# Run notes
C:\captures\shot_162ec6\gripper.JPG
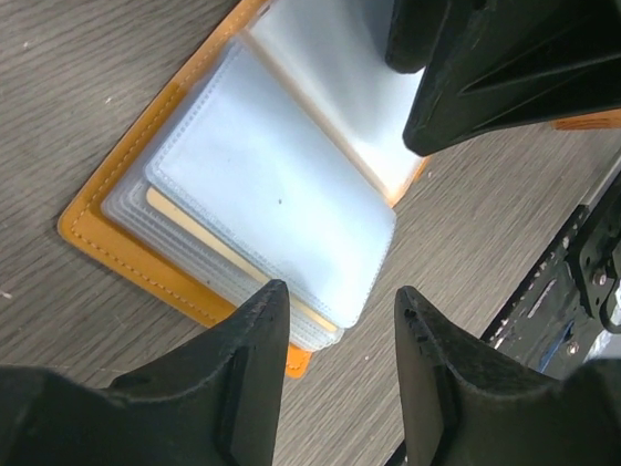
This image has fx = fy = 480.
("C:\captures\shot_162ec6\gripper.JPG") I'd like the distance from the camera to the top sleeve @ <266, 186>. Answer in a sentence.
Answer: Along the camera's viewing axis, the top sleeve @ <266, 186> is 0.156 meters out.
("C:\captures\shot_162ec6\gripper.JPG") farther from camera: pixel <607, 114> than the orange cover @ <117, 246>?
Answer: yep
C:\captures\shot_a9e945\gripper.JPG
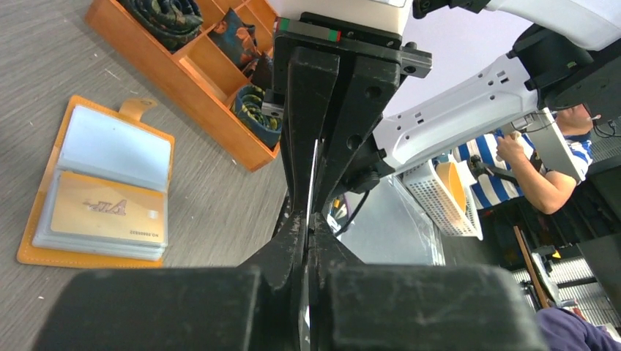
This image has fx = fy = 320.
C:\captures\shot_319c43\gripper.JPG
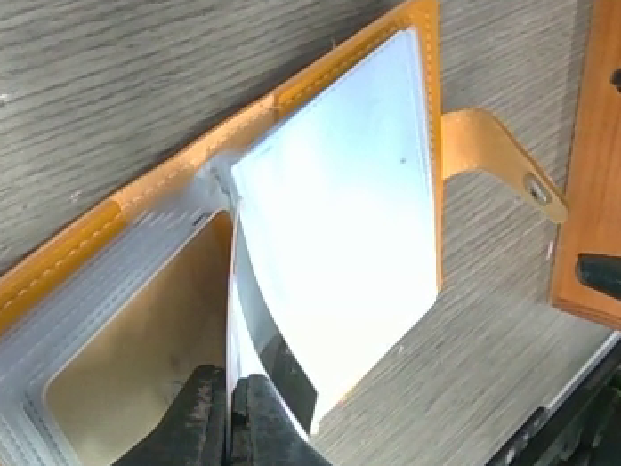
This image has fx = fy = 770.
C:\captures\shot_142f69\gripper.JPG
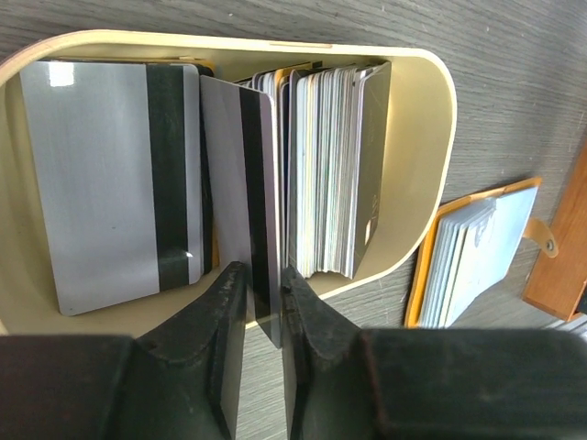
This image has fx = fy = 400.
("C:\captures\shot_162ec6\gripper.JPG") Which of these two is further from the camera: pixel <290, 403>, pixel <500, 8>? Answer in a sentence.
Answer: Given pixel <290, 403> and pixel <500, 8>, the farther one from the lens is pixel <290, 403>.
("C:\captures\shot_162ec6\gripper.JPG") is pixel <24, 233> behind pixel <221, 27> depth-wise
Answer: nope
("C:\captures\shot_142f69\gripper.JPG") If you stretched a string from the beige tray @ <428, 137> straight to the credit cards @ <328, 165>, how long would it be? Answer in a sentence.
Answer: The distance separating the beige tray @ <428, 137> and the credit cards @ <328, 165> is roughly 0.066 meters.
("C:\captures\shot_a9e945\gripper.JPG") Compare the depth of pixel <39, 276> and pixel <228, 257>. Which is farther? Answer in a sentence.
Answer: For pixel <39, 276> versus pixel <228, 257>, the deeper object is pixel <228, 257>.
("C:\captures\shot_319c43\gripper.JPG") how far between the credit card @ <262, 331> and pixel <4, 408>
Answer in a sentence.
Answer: The distance separating the credit card @ <262, 331> and pixel <4, 408> is roughly 0.065 meters.
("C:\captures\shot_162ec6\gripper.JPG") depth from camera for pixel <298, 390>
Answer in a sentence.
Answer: The distance between the camera and pixel <298, 390> comes out to 0.200 meters.
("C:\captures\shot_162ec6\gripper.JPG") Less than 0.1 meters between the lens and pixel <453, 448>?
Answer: yep
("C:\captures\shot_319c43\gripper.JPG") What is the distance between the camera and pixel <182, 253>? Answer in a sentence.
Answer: Looking through the camera, pixel <182, 253> is about 0.148 meters away.
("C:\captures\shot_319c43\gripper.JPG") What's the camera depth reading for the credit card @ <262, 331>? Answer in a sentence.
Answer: The depth of the credit card @ <262, 331> is 0.175 meters.
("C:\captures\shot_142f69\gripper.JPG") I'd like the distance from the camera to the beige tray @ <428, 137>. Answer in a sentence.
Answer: The camera sees the beige tray @ <428, 137> at a depth of 0.194 meters.
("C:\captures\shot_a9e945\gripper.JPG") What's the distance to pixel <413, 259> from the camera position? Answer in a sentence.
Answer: The range from the camera to pixel <413, 259> is 0.754 meters.
